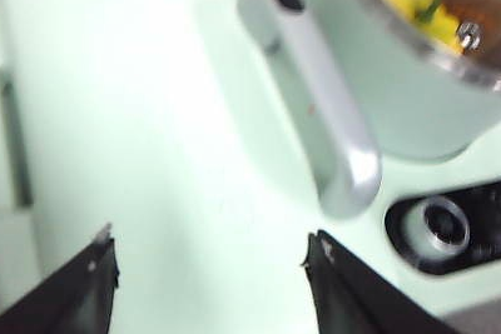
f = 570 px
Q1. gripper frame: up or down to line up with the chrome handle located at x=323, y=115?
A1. down

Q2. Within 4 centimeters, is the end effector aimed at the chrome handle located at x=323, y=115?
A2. nope

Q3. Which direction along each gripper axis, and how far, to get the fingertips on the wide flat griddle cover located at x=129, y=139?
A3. left by 4.2 centimeters, down by 3.7 centimeters and forward by 14.8 centimeters

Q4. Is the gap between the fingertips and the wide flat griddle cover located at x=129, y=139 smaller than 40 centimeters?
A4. yep

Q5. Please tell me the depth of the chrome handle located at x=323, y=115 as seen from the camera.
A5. 28.1 centimeters

